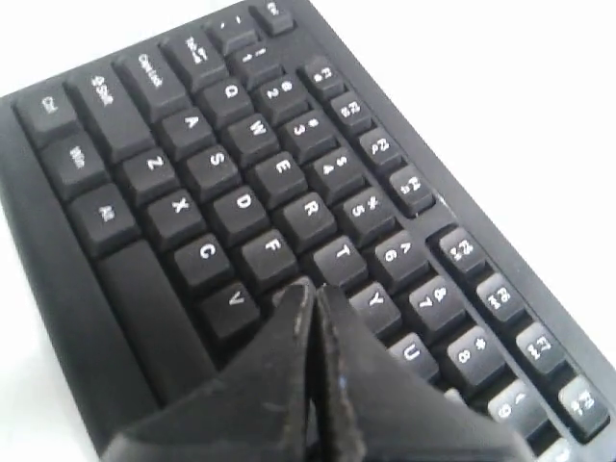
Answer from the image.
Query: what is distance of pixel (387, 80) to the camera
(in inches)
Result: Around 8.6 in.
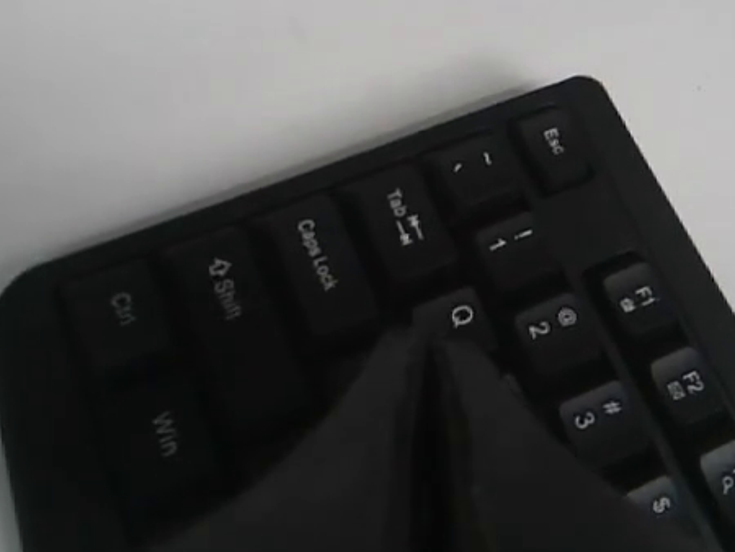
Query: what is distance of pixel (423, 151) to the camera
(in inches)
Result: Around 6.7 in.
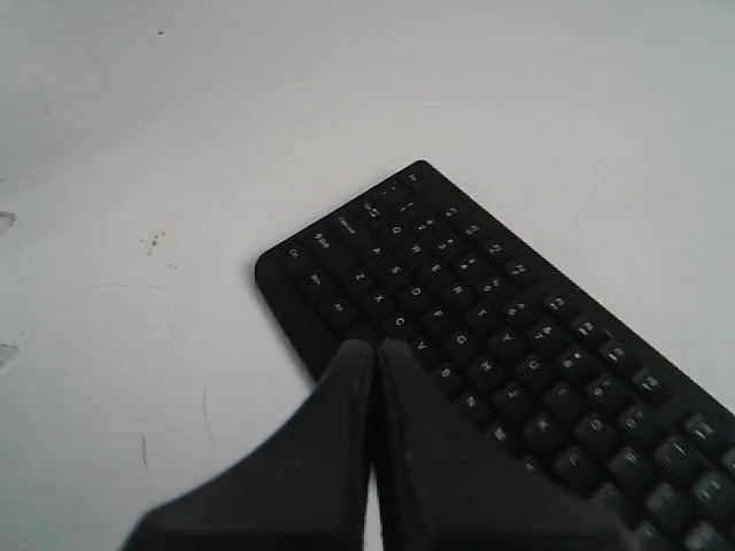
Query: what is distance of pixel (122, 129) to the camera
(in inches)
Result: Around 17.6 in.
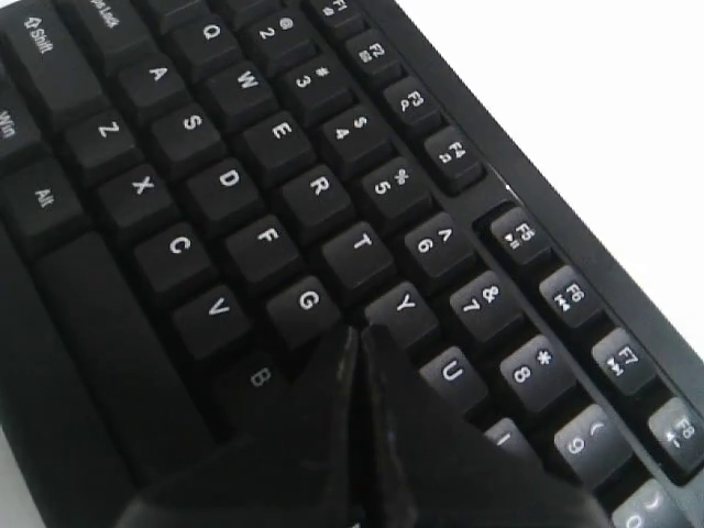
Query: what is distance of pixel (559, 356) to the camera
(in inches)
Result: Around 5.0 in.
